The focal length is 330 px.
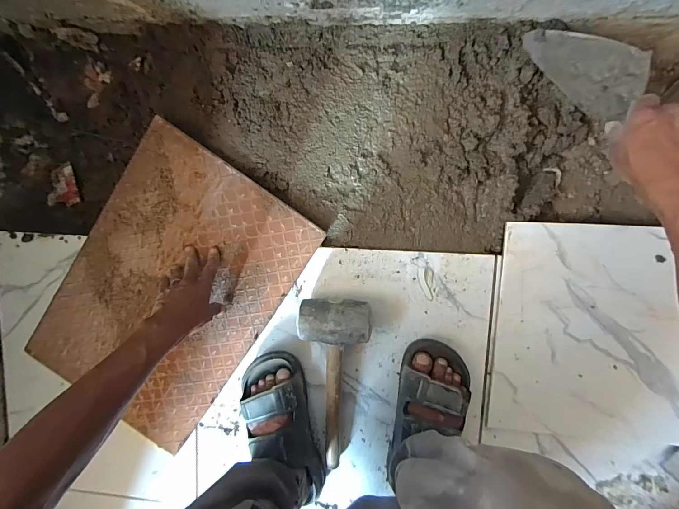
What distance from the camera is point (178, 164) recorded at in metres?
0.539

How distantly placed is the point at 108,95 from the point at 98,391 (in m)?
0.513

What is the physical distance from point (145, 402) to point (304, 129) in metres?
0.559

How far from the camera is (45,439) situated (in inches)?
11.74

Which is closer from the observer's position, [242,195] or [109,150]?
[242,195]

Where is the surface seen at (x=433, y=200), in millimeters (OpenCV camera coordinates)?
(153, -87, 533)

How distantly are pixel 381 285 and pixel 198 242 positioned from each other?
314 mm

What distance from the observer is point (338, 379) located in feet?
1.745

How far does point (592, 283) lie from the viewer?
50.5 cm

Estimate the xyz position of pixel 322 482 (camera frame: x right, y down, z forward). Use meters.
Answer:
(-0.030, 0.392, 0.563)

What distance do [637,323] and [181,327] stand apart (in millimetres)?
671

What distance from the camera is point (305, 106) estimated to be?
535 millimetres

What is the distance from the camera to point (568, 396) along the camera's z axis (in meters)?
0.530

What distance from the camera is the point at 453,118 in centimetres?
51.9

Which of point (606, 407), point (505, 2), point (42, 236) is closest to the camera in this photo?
point (505, 2)

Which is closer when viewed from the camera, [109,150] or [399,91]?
[399,91]

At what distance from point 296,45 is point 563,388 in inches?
27.63

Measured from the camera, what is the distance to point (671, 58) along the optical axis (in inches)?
19.84

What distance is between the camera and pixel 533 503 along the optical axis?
0.187 meters

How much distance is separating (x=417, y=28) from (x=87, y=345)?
0.770 metres

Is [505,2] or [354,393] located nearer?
[505,2]

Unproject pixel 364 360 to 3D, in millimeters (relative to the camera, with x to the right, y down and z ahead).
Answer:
(42, 181, 561)

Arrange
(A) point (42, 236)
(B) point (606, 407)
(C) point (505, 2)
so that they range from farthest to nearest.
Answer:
(A) point (42, 236) > (B) point (606, 407) > (C) point (505, 2)
